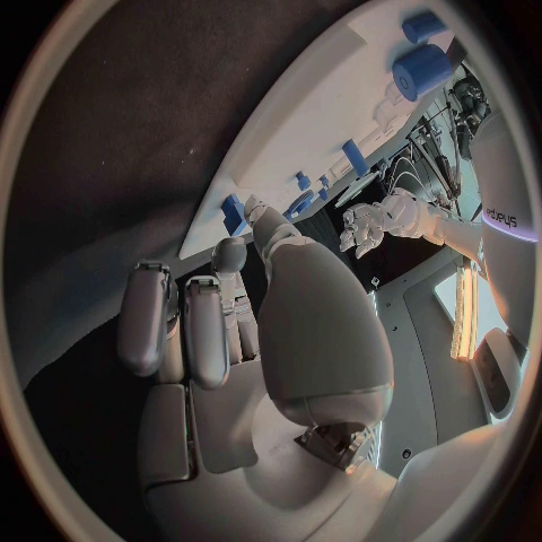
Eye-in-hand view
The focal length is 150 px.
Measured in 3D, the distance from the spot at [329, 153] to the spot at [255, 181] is ten centimetres.
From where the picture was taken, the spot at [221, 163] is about nine centimetres away.
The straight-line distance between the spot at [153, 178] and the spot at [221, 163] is five centimetres.
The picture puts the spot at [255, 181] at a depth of ten centimetres.
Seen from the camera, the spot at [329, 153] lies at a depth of fourteen centimetres.
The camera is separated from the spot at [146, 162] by five centimetres.
